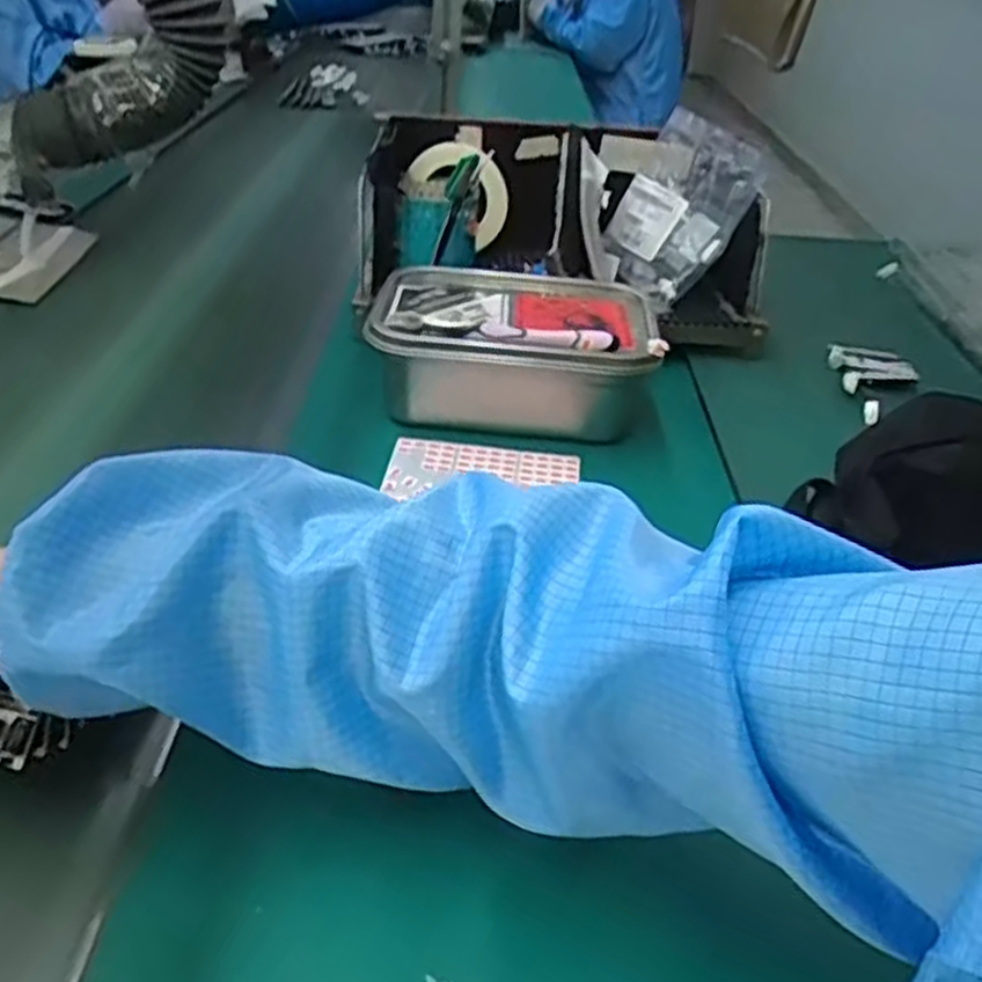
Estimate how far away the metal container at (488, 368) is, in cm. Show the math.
Edges: (363, 322), (666, 351)
Real size ≈ 26.7 cm
Size in pixels = √((666 − 363)² + (351 − 322)²) = 304 px
Focal length ≈ 880 px
Depth = focal length × real size / size in pixels = 880 × 26.7 / 304 = 77.3 cm
